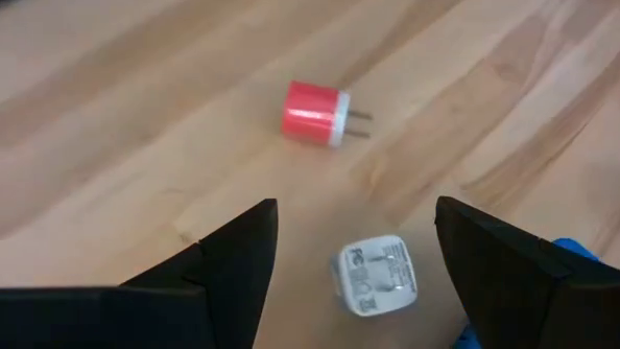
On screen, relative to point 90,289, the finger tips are higher.
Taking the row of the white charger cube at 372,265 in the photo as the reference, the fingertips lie above it.
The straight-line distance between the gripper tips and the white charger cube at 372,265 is 5.4 cm.
